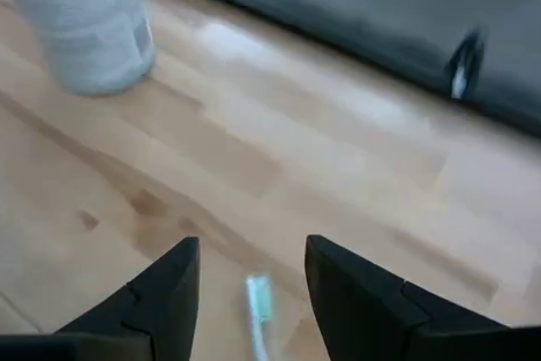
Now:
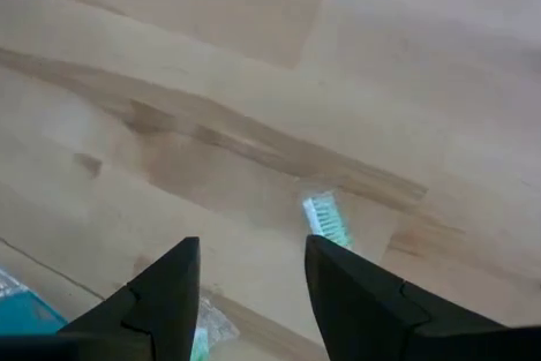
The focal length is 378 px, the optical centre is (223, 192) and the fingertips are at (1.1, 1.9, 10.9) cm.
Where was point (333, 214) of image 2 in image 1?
[266, 293]
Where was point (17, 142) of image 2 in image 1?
[33, 190]
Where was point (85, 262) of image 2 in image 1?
[43, 296]
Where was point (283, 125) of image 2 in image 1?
[241, 230]
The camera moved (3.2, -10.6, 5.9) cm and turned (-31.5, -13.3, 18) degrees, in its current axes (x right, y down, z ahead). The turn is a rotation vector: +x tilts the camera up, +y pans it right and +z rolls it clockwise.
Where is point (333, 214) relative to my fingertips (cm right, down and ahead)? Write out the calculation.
Match in image 1: (266, 293)
Lens distortion: small
Without the rotation = (266, 293) rotated by (31.5, 13.3, -18) degrees = (359, 47)
Shift in y = 47 − 214 = -167 px
Pixels from centre = 47 − 192 = -145 px
Depth = (focal length × move down − pixels from centre × move ahead) / shift = (378 × (-10.6) − (-145) × 5.9) / (-167) = (-4006.8 − (-855.5)) / (-167) = -3151.3 / (-167) = 18.9 cm
Right of the camera = (x − centre x) × depth / focal length = (333 − 223) × 18.9 / 378 = 5.5 cm
Down from the camera = (y − centre y) × depth / focal length = (214 − 192) × 18.9 / 378 = 1.1 cm
Offset = (right, down, depth) − fingertips = (5.5, 1.1, 18.9) − (1.1, 1.9, 10.9) = (4.4, -0.8, 8.0) cm
Between the fingers? no
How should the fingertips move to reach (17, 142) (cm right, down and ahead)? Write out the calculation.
Match in image 1: (33, 190)
Lens distortion: small
Without the rotation = (33, 190) rotated by (31.5, 13.3, -18) degrees = (93, 24)
Shift in y = 24 − 142 = -118 px
Pixels from centre = 24 − 192 = -168 px
Depth = (focal length × move down − pixels from centre × move ahead) / shift = (378 × (-10.6) − (-168) × 5.9) / (-118) = (-4006.8 − (-991.2)) / (-118) = -3015.6 / (-118) = 25.6 cm
Right of the camera = (x − centre x) × depth / focal length = (17 − 223) × 25.6 / 378 = -14.0 cm
Down from the camera = (y − centre y) × depth / focal length = (142 − 192) × 25.6 / 378 = -3.4 cm
Offset = (right, down, depth) − fingertips = (-14.0, -3.4, 25.6) − (1.1, 1.9, 10.9) = (-15.1, -5.3, 14.7) cm
Between the fingers? no
